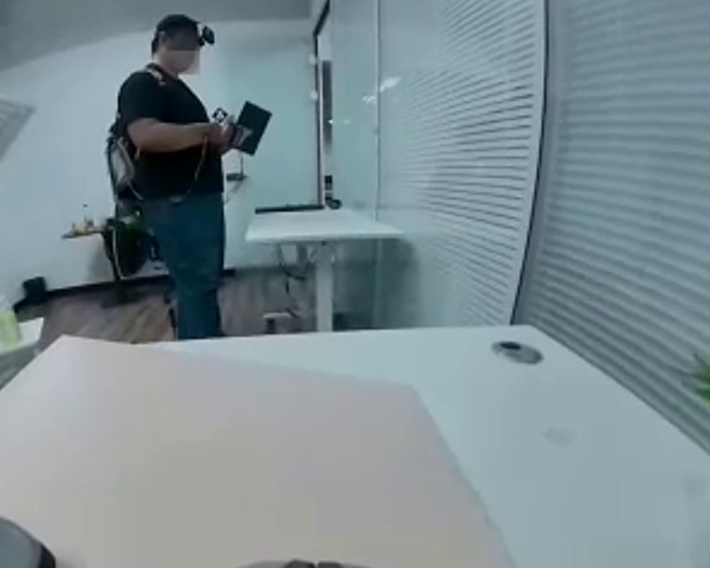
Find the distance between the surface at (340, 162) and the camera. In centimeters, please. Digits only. 265.3
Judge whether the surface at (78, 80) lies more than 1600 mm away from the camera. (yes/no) yes
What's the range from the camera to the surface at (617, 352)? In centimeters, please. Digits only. 54.6
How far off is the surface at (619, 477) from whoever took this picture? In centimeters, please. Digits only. 23.7
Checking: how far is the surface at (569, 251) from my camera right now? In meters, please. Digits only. 0.668
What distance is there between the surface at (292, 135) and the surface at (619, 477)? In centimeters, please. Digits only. 399.9
